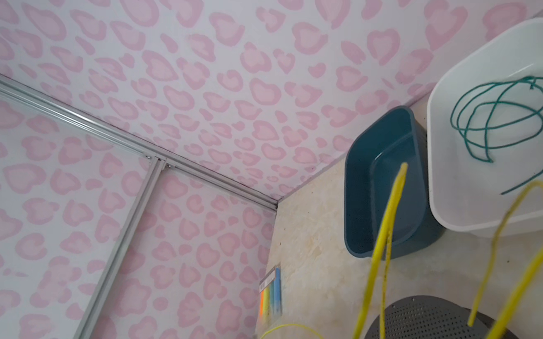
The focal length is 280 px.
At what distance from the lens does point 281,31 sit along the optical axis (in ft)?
1.751

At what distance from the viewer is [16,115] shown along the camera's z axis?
80.7 cm

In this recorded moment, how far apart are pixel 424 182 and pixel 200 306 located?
70.9 cm

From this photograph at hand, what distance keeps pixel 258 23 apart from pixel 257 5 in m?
0.028

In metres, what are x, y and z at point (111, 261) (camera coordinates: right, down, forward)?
(-0.390, 0.219, 0.734)

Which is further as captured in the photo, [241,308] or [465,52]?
[241,308]

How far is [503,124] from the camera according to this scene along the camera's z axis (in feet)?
1.141

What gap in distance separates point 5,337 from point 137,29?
655mm

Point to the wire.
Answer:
(383,230)

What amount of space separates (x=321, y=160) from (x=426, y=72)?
1.142ft

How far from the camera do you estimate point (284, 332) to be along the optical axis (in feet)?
2.051

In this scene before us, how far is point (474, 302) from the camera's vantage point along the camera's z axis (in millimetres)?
293

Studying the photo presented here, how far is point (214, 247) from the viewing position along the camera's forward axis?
892mm

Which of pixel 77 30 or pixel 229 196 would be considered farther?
pixel 229 196

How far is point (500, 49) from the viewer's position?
35.1 cm

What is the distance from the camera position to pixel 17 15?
0.660 m

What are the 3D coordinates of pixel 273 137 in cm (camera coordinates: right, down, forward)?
(1.2, -7.7, 75.9)
